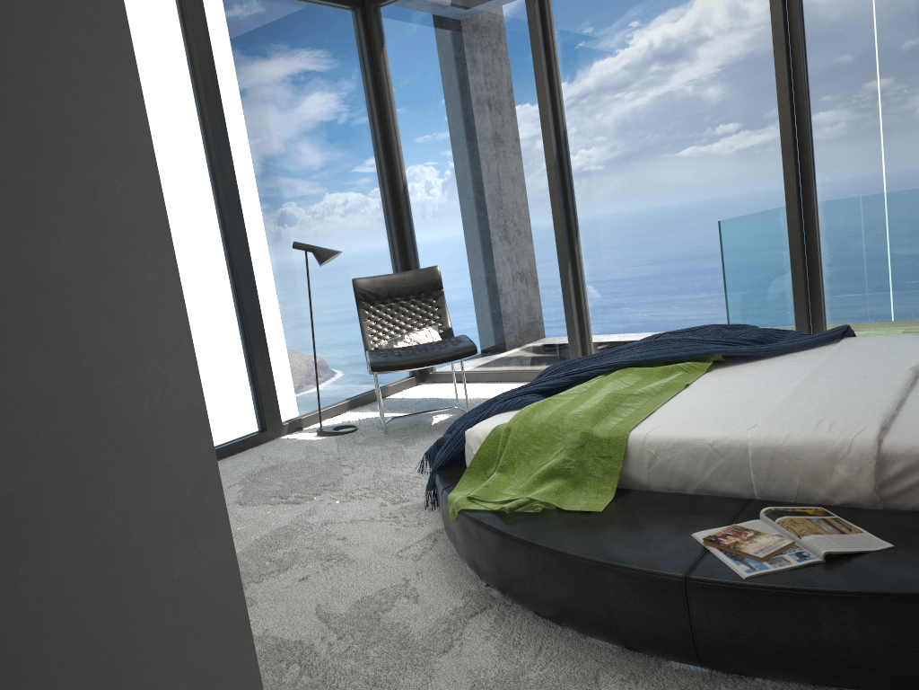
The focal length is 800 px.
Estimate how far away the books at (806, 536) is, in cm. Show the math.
Edge pixels: (692, 535), (892, 545)
Physical size ~ 52.3 cm
Size in the image = sqrt((892 - 692)**2 + (545 - 535)**2) = 200 px
Distance = focal length * physical size / size in the image = 800 * 52.3 / 200 = 209.2 cm
